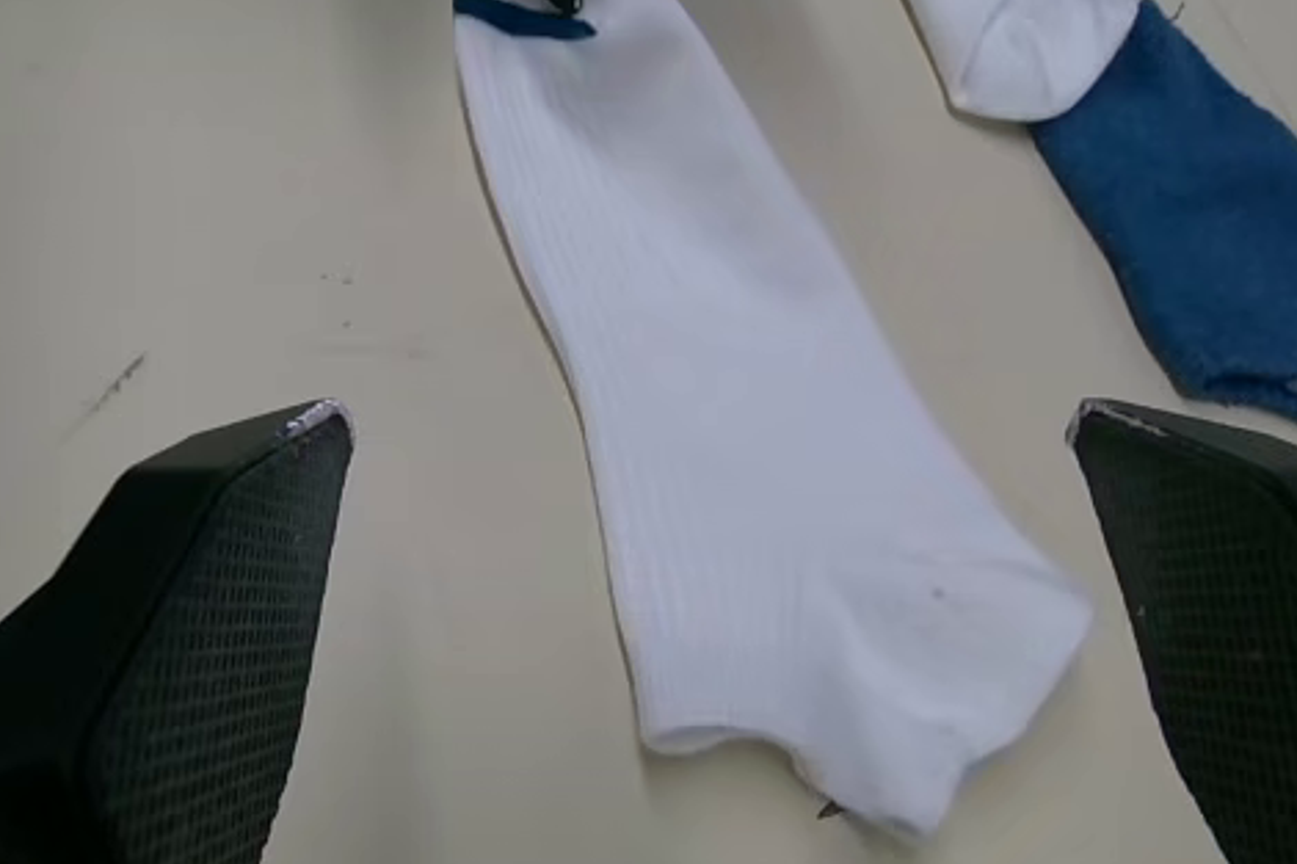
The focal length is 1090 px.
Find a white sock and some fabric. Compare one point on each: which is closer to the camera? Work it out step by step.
White sock: pixel (829, 592), depth ≈ 21.4 cm
Fabric: pixel (1256, 302), depth ≈ 28.1 cm
Depths: 21.4 < 28.1
Closer to the camera: white sock
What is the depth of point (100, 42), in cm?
24.2
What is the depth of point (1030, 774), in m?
0.204
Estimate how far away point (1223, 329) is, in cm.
27.1
